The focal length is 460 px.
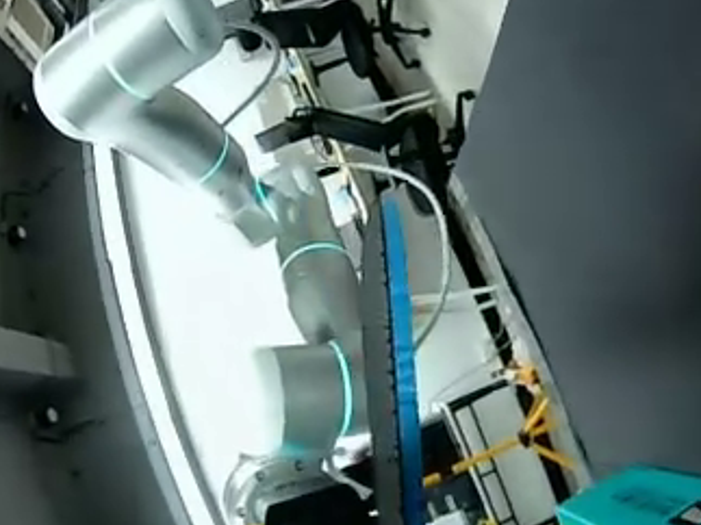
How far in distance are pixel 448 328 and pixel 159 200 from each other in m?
2.55

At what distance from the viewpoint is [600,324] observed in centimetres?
61.1

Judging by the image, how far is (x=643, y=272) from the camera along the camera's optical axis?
0.47 m

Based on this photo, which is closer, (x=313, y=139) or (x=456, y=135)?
(x=456, y=135)

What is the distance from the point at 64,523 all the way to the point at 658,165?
335.4cm

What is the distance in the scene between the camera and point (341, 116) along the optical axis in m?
2.33

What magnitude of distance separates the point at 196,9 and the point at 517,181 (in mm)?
571

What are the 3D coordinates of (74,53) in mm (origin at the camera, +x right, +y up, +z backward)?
(-255, 209, -339)

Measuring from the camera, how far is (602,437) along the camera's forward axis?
684 mm

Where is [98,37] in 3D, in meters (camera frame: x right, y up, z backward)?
(-0.230, 0.218, -0.338)

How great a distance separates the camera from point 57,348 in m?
2.68

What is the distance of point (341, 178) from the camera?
327.7cm

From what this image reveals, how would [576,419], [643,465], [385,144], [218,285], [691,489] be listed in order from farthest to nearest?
[218,285] → [385,144] → [576,419] → [643,465] → [691,489]

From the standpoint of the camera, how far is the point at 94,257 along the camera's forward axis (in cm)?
315.1

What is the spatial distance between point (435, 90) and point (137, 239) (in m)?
2.54

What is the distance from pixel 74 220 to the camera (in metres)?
3.26

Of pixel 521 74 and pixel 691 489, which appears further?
pixel 521 74

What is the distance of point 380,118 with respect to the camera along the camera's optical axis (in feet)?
11.07

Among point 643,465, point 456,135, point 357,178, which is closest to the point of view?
point 643,465

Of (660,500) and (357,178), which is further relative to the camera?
(357,178)

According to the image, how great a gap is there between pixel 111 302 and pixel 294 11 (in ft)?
7.72

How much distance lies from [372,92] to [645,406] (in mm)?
3669

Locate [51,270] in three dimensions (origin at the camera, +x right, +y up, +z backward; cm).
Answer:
(-241.8, 8.1, -314.9)
